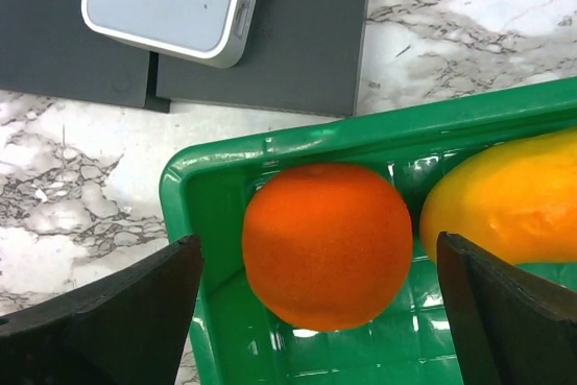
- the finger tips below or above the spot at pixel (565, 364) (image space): above
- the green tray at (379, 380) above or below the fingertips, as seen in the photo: below
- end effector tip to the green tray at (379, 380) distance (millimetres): 122
